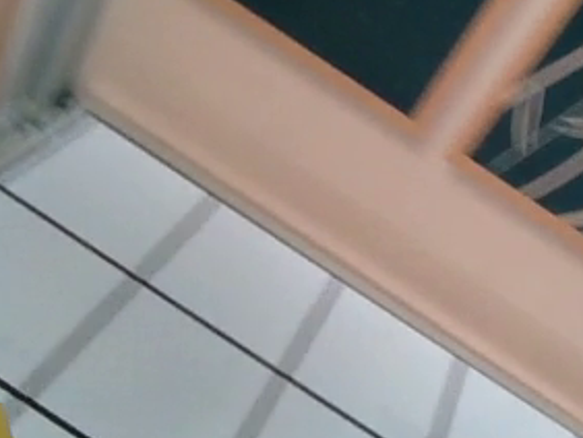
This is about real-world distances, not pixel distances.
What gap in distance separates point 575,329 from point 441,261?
0.103 m

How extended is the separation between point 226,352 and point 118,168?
148 millimetres

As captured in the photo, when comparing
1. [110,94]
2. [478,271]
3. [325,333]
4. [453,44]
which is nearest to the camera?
[453,44]

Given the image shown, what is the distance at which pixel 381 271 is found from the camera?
57.6 cm

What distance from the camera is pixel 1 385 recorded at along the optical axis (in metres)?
0.408

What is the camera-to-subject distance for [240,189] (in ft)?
1.903

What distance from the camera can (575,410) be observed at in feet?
1.845

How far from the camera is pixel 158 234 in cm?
51.8

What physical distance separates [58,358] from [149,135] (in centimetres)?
20.1

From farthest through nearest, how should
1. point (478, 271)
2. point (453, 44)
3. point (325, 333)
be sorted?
point (478, 271) → point (325, 333) → point (453, 44)

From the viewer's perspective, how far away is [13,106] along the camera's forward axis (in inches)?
21.67

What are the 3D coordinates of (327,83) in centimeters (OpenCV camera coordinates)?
(2.4, -8.9, 53.2)

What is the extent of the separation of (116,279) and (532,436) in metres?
0.280

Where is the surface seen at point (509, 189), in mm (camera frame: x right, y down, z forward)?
(141, -19, 518)

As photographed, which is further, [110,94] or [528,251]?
[110,94]

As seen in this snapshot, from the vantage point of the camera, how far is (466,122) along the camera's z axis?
508 mm

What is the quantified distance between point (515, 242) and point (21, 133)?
324 mm

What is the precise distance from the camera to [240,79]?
21.82 inches

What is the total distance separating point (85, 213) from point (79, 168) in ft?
0.127

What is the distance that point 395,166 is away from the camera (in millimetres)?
541

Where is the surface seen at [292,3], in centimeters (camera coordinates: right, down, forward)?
(0.1, -13.8, 51.5)

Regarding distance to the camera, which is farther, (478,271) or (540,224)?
(478,271)

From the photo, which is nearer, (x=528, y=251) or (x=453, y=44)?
(x=453, y=44)
